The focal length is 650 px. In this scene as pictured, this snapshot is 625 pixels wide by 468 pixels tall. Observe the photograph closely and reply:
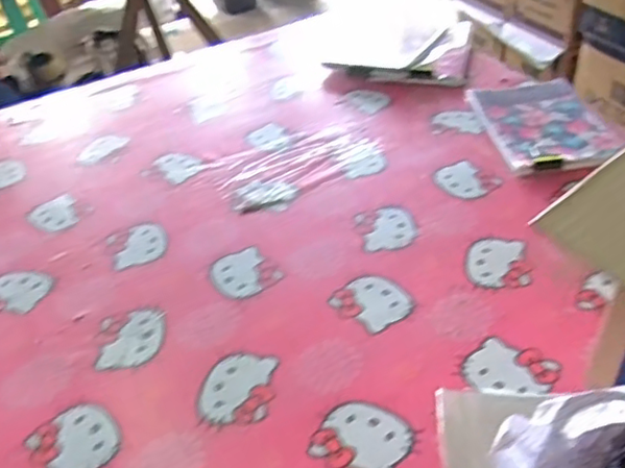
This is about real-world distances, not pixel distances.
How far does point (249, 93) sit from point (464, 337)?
604 mm

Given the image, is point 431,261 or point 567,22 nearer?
point 431,261

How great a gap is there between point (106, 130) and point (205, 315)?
0.472 metres

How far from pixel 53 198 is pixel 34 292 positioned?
196mm

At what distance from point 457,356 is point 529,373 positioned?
6.8cm

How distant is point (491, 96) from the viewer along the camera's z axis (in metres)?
0.978

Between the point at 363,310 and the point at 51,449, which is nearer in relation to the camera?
the point at 51,449

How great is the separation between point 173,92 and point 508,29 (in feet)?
4.943

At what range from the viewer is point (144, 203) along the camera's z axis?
867mm

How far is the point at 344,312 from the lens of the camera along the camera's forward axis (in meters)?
0.687

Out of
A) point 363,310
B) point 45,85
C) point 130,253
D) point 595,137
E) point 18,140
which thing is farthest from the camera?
point 45,85

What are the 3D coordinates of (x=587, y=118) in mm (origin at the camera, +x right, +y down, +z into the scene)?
(393, -165, 922)

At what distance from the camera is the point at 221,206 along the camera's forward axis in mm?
840

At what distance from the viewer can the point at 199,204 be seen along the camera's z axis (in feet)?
2.790

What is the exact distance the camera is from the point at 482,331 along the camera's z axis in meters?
0.644

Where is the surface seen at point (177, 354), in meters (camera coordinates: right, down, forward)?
(-0.136, 0.123, 0.657)

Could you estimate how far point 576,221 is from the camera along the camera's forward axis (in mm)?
328

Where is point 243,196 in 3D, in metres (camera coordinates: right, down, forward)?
(-0.090, -0.049, 0.849)

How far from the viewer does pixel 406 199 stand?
829 mm

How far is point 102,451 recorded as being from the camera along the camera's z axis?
0.579 meters

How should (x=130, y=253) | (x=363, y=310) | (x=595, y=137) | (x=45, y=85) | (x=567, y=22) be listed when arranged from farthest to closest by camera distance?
(x=45, y=85) → (x=567, y=22) → (x=595, y=137) → (x=130, y=253) → (x=363, y=310)

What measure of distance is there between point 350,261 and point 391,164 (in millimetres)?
205
